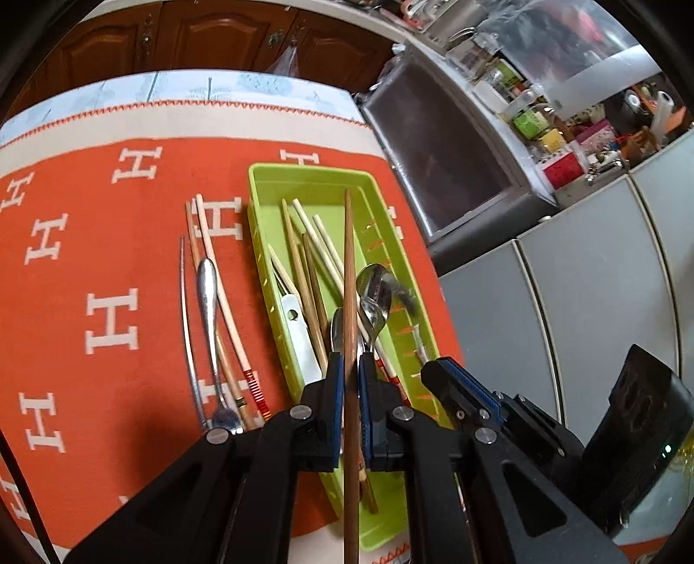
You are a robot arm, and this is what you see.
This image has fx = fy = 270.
distance camera the point at column 503, row 101
Measure in metres. No need to be exact. 0.48
Let me know the depth of the metal utensil seen at column 208, row 303. Measure in metres. No need to be exact. 0.17
Find which of the point at column 197, row 210 and the long brown chopstick seen at column 349, row 277 lies farther from the camera. point at column 197, row 210
